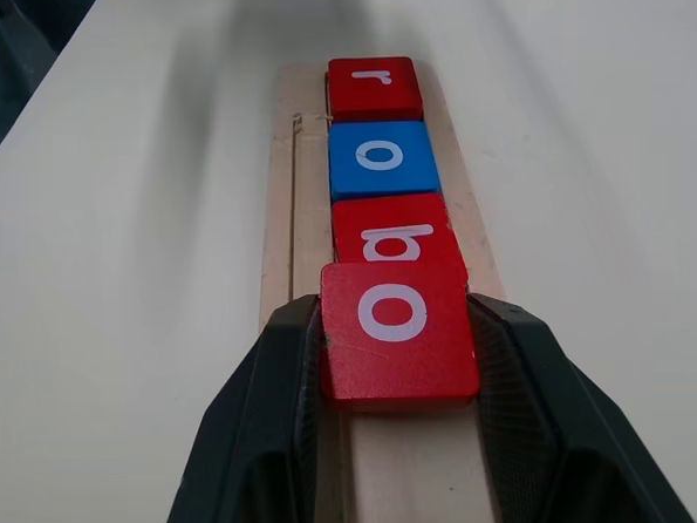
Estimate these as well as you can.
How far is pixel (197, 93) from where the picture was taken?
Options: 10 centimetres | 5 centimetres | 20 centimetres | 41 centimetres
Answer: 20 centimetres
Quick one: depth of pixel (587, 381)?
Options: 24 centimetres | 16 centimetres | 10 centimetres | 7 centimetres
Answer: 7 centimetres
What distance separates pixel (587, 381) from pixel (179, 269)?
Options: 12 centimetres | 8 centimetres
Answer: 12 centimetres
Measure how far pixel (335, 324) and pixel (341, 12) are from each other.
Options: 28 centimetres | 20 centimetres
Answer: 20 centimetres
